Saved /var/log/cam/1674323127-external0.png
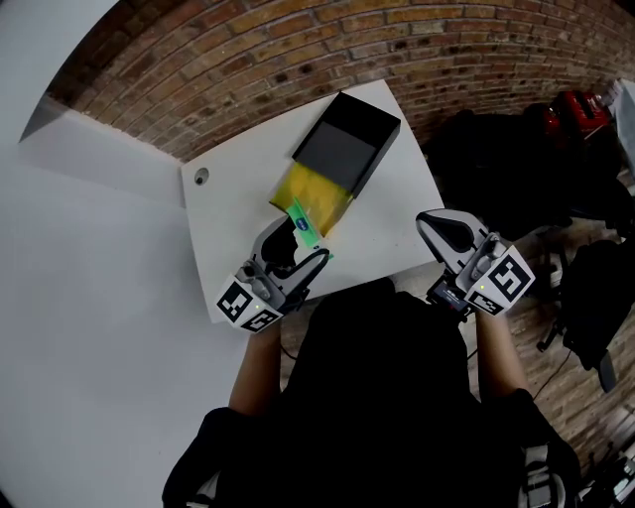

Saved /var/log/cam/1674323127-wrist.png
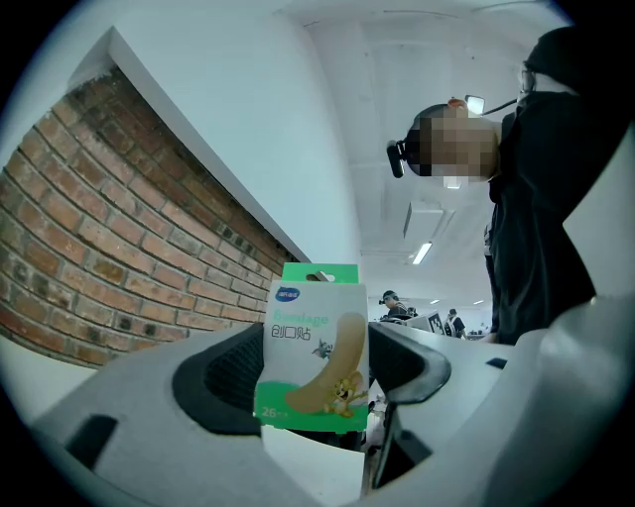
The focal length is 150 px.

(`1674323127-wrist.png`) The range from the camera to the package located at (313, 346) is 102 mm.
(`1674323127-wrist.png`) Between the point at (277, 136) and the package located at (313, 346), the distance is 775 mm.
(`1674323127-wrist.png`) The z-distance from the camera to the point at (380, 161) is 1851 mm.
